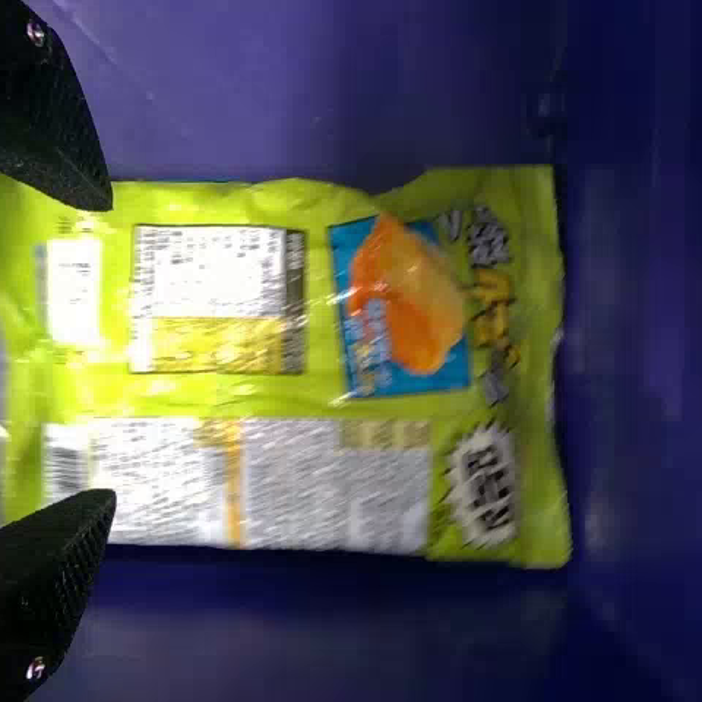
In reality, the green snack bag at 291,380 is 15 cm wide.
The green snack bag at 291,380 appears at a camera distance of 22 cm.
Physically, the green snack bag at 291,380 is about 23 cm in length.
